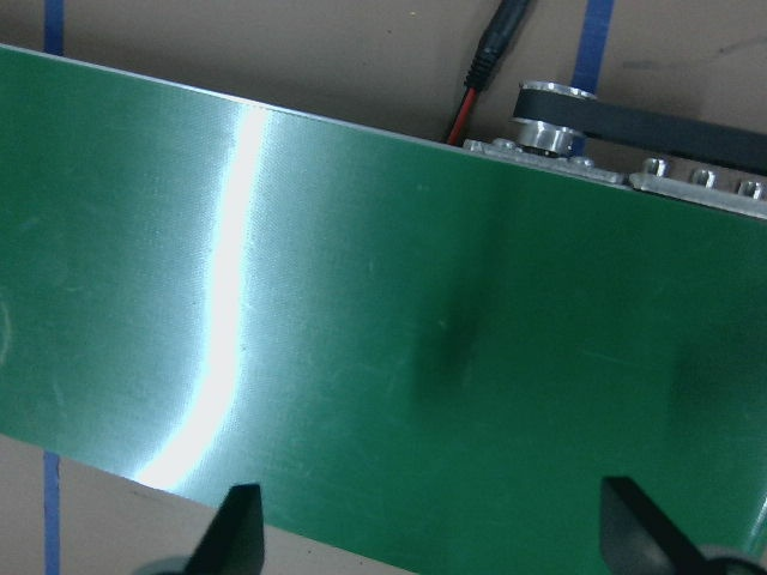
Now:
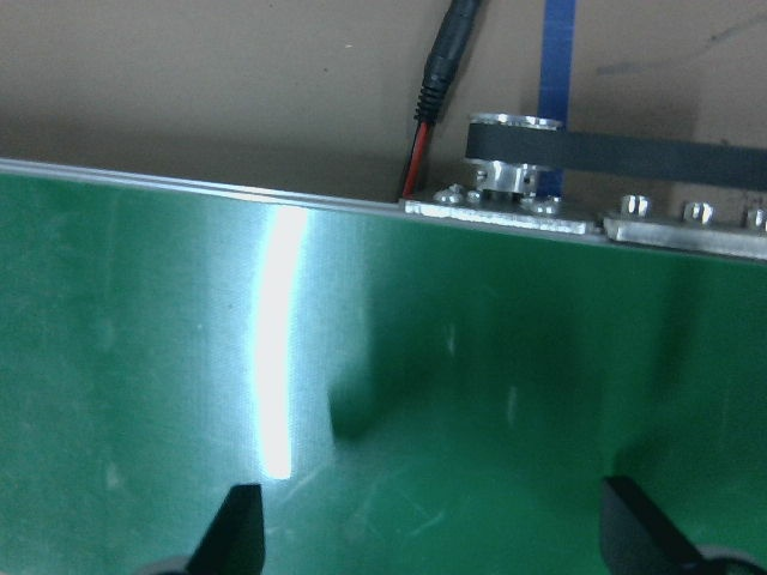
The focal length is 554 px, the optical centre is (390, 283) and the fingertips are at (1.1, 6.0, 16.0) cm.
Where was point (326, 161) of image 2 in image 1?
[379, 112]
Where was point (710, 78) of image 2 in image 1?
[715, 82]
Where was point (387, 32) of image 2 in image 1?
[449, 7]
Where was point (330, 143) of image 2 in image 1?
[384, 96]
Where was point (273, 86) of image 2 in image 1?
[338, 39]
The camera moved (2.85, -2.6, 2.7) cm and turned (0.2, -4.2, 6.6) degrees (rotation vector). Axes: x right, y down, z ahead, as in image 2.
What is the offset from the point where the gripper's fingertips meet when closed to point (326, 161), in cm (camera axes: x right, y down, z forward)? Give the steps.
In image 1: (379, 112)
Lens distortion: small
Corrected for the turn = (379, 112) rotated by (-0.2, 4.2, -6.6) degrees = (400, 114)
Disparity in x = 400 - 326 = 74 px
Pixels from centre = 400 - 390 = 10 px
Depth = (focal length · move right - pixels from centre · move ahead) / disparity = (554 · 2.85 - 10 · 2.7) / 74 = (1578.9 - 27) / 74 = 1551.9 / 74 = 21.0 cm
Right of the camera = (x - centre x) · depth / focal length = (326 - 390) · 21.0 / 554 = -2.4 cm
Down from the camera = (y - centre y) · depth / focal length = (161 - 283) · 21.0 / 554 = -4.6 cm
Offset = (right, down, depth) - fingertips = (-2.4, -4.6, 21.0) - (1.1, 6.0, 16.0) = (-3.5, -10.6, 5.0) cm
If I closed now, would that point be between the fingertips? no
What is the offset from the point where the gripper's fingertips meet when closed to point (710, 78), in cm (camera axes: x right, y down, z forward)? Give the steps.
In image 1: (715, 82)
Lens distortion: small
Corrected for the turn = (715, 82) rotated by (-0.2, 4.2, -6.6) degrees = (745, 35)
Disparity in y = 35 - 78 = -43 px
Pixels from centre = 35 - 283 = -248 px
Depth = (focal length · move down - pixels from centre · move ahead) / disparity = (554 · (-2.6) - (-248) · 2.7) / (-43) = (-1440.4 - (-669.6)) / (-43) = -770.8 / (-43) = 17.9 cm
Right of the camera = (x - centre x) · depth / focal length = (710 - 390) · 17.9 / 554 = 10.3 cm
Down from the camera = (y - centre y) · depth / focal length = (78 - 283) · 17.9 / 554 = -6.6 cm
Offset = (right, down, depth) - fingertips = (10.3, -6.6, 17.9) - (1.1, 6.0, 16.0) = (9.2, -12.6, 1.9) cm
If I closed now, would that point be between the fingertips? no
